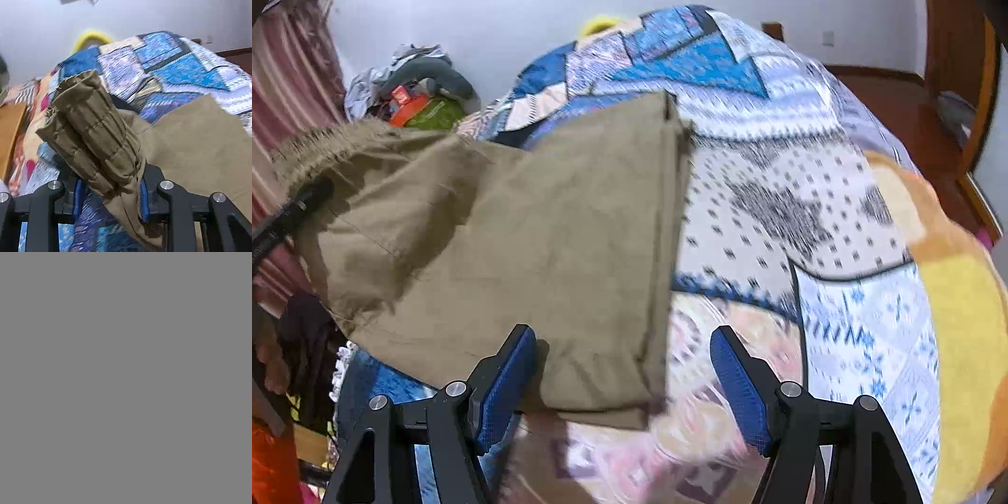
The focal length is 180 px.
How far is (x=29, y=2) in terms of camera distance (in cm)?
103.8

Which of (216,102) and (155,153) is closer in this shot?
(155,153)

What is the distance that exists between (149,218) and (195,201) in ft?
0.077

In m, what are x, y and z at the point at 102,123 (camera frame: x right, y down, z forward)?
(-0.012, -0.001, 0.088)

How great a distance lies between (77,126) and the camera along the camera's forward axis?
83 mm

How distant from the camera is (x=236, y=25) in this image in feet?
5.211

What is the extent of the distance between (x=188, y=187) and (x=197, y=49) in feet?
2.097

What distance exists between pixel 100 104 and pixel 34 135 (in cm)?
49.9

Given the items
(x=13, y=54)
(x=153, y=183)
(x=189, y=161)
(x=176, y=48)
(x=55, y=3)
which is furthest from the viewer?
(x=13, y=54)

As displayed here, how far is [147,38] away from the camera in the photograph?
77.0cm

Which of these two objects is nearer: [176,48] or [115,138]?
[115,138]

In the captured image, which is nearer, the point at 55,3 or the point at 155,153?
the point at 155,153

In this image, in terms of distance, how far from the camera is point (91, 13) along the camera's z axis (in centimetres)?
125.2

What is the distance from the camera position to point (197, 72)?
1.818 ft

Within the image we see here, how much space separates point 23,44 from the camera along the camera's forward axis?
4.133 ft

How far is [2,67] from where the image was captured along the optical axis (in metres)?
1.278

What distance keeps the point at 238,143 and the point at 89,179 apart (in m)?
0.270

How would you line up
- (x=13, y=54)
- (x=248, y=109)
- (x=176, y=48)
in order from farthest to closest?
1. (x=13, y=54)
2. (x=176, y=48)
3. (x=248, y=109)

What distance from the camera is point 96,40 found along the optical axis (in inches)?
55.14

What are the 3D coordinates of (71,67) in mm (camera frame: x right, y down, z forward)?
(-243, -260, 731)

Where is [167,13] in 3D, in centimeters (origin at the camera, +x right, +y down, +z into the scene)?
(41.8, -104.2, 138.1)

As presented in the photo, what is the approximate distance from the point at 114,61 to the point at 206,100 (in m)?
0.479

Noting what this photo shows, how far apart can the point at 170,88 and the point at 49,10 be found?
1.329m
